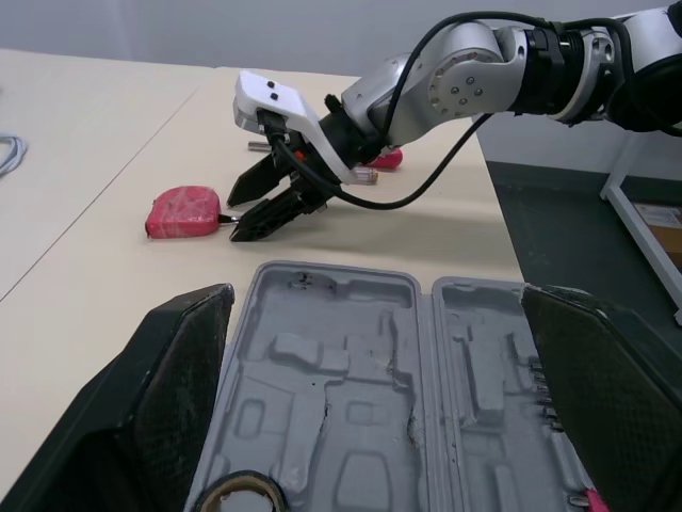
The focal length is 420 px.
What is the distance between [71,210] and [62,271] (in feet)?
0.263

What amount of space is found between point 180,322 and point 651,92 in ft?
1.005

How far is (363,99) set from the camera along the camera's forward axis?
0.990 feet

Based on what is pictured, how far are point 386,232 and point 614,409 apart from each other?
1.028ft

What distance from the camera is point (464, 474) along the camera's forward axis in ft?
0.674

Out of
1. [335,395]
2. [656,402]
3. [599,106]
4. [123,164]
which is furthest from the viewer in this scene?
[123,164]

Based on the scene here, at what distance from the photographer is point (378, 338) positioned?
0.282m

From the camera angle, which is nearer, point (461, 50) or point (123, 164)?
point (461, 50)

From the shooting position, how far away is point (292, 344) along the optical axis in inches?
10.27

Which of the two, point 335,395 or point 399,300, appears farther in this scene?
point 399,300

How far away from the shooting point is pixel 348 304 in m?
0.307

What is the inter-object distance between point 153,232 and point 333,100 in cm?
18.1

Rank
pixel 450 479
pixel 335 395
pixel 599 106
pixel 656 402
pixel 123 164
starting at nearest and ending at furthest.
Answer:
pixel 656 402, pixel 450 479, pixel 335 395, pixel 599 106, pixel 123 164

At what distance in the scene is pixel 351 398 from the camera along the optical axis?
0.827 ft

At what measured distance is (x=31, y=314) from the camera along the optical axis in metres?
0.294

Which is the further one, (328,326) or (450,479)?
(328,326)

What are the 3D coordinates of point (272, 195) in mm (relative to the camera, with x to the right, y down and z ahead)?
(-64, -58, 387)

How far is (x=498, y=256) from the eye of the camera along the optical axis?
1.186ft

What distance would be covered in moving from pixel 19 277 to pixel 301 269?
8.51 inches

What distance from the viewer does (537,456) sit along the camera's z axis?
23.0cm

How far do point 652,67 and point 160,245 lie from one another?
1.206ft

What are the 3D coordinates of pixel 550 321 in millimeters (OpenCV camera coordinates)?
(44, 13, 88)

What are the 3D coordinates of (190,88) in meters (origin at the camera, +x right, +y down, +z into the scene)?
(-0.216, -0.244, 0.594)
